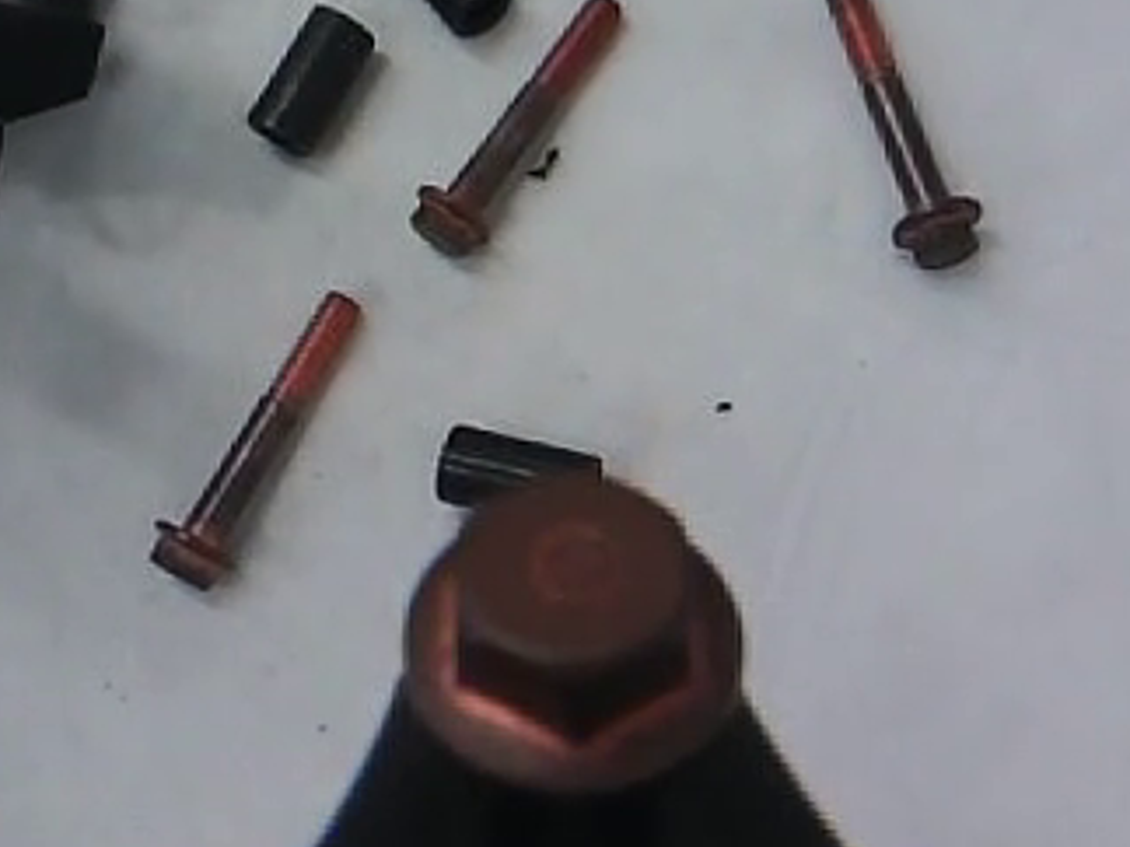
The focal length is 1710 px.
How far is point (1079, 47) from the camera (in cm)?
40.9
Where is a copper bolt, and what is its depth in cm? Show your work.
Location: (197, 544)
Opposite edges: (174, 577), (363, 316)
Size in pixels = sqrt((363 - 174)**2 + (577 - 316)**2) = 322 px
Actual size ~ 7.5 cm
Depth = focal length * actual size / size in pixels = 1710 * 7.5 / 322 = 39.8 cm
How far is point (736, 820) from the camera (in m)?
0.093
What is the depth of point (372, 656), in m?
0.393
